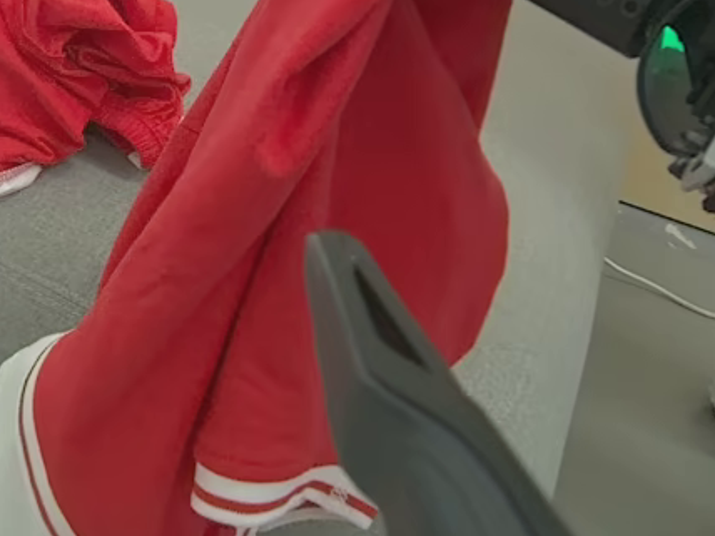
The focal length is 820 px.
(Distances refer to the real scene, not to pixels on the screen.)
Question: If I drew a straight line from the spot at pixel (530, 176) to the spot at pixel (67, 393), how long would it be?
Answer: It comes to 51.7 centimeters.

Question: From the camera, how far is the spot at pixel (530, 176)?
Answer: Close to 68.6 centimeters.

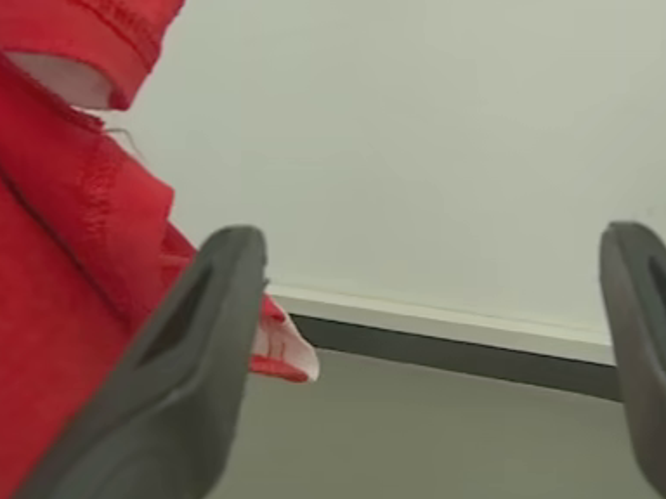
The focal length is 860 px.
Question: If I drew a straight line from the spot at pixel (576, 293) to the spot at pixel (656, 409), how long would it be?
Answer: It comes to 66.2 centimeters.

Question: From the camera, how far is the spot at pixel (522, 343)?
Answer: Close to 76.0 centimeters.

